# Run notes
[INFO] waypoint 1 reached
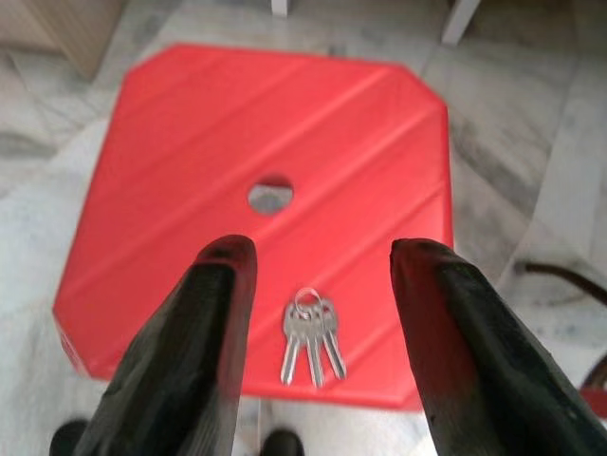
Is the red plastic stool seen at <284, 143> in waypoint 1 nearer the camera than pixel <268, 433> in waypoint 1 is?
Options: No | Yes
Yes
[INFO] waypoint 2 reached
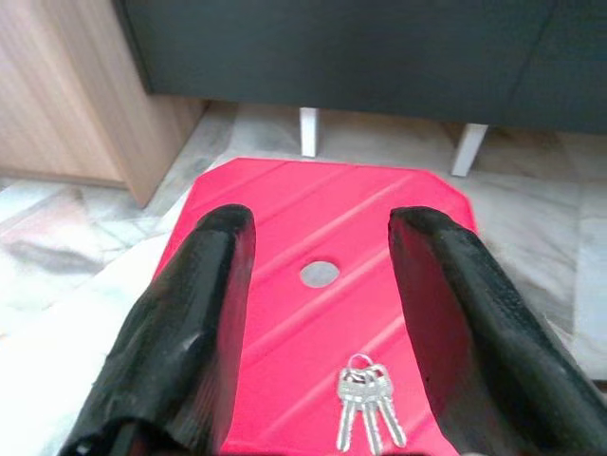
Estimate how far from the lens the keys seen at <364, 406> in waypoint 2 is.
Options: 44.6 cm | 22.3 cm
22.3 cm
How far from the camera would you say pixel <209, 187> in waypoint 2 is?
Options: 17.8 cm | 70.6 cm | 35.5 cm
35.5 cm
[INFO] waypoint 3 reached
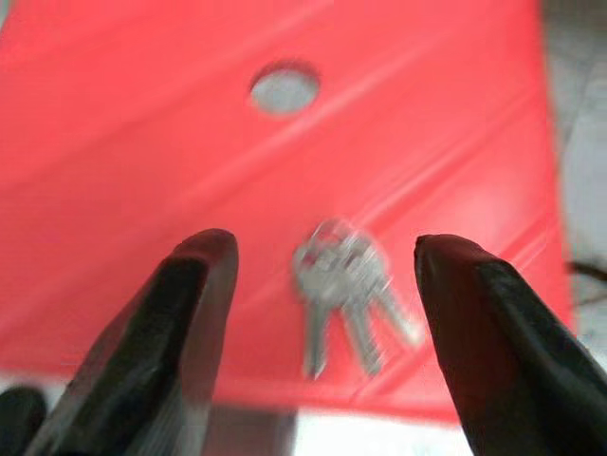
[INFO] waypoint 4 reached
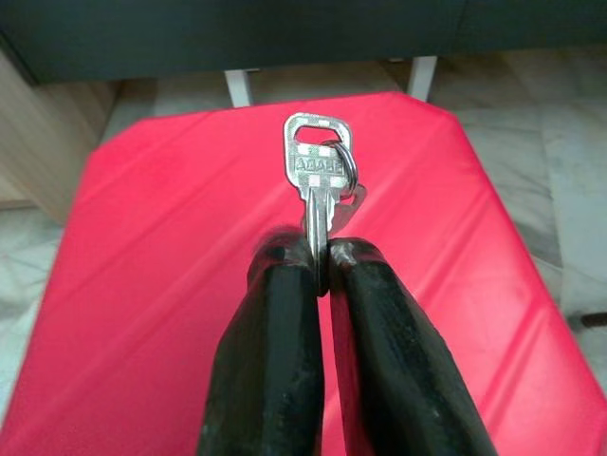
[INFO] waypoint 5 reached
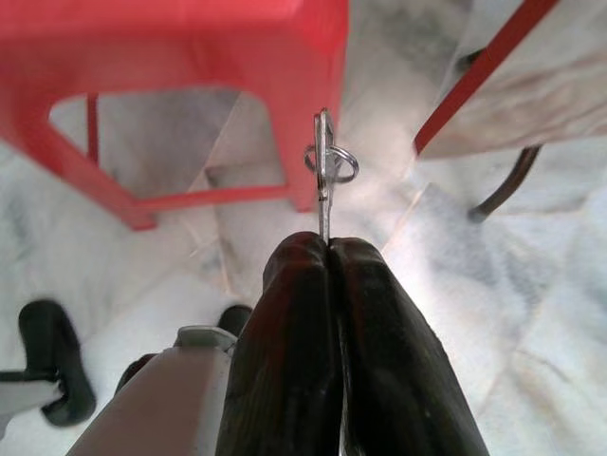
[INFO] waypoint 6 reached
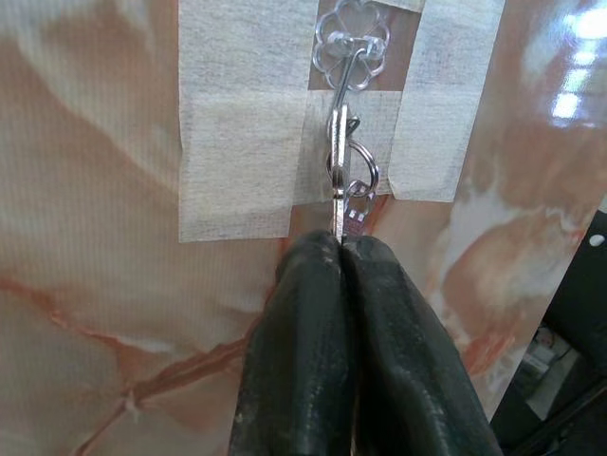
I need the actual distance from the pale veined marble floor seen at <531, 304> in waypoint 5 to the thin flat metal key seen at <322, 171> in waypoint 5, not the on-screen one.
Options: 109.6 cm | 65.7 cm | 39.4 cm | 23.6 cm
65.7 cm
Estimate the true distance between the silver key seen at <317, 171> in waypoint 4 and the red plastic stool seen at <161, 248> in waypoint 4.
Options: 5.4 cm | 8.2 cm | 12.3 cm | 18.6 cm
12.3 cm
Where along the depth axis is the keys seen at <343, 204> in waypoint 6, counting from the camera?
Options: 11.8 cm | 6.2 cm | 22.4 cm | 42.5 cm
11.8 cm
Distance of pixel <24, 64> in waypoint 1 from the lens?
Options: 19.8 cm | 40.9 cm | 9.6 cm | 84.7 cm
84.7 cm
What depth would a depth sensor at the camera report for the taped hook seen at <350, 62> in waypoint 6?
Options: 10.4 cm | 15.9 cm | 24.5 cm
10.4 cm
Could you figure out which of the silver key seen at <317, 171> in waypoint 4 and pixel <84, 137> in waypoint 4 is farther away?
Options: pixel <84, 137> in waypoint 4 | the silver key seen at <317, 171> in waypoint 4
pixel <84, 137> in waypoint 4
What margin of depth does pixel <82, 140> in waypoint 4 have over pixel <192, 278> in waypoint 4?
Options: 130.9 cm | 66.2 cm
66.2 cm
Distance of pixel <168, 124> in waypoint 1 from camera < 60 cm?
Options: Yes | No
Yes
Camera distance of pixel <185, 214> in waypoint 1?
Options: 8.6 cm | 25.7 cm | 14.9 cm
25.7 cm
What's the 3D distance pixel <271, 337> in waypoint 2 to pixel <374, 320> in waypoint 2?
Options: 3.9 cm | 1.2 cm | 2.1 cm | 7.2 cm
7.2 cm
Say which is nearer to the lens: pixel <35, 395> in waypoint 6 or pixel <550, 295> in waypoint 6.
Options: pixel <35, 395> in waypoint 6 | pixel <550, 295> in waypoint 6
pixel <35, 395> in waypoint 6
